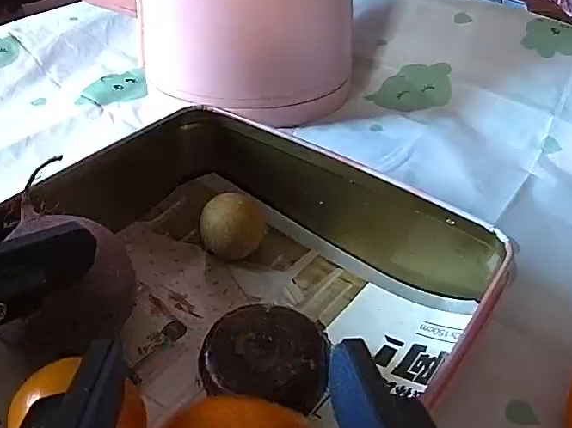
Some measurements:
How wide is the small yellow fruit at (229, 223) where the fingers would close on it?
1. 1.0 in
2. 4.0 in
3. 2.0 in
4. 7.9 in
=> 1. 1.0 in
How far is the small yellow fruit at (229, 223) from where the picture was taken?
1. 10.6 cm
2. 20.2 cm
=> 2. 20.2 cm
